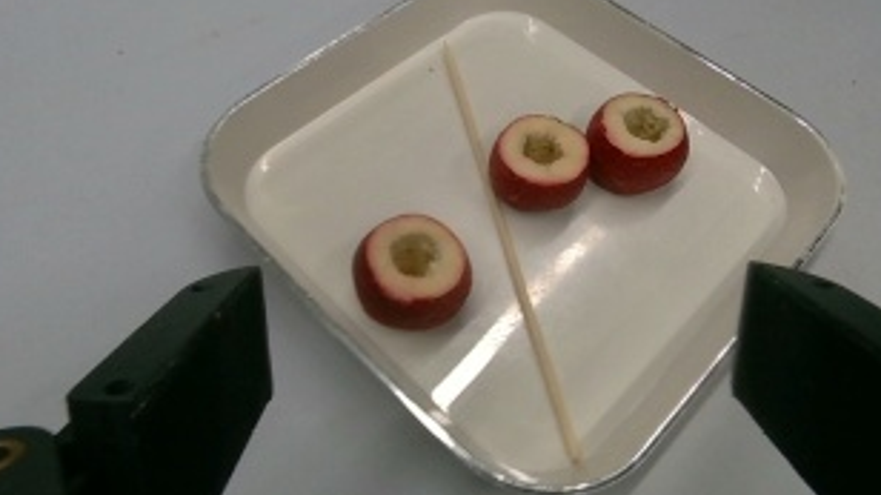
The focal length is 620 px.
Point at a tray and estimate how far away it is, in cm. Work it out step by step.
Pixel: (338, 153)
Opposite edges: (341, 40), (716, 362)
Size in the image = sqrt((716 - 341)^2 + (362 - 40)^2) = 494 px
Real size ≈ 15.0 cm
Distance = focal length * real size / size in the image = 620 * 15.0 / 494 = 18.8 cm
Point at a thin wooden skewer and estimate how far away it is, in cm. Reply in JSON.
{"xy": [570, 439], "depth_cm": 15.7}
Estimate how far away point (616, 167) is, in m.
0.184
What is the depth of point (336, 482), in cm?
15.2
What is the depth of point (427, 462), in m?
0.155
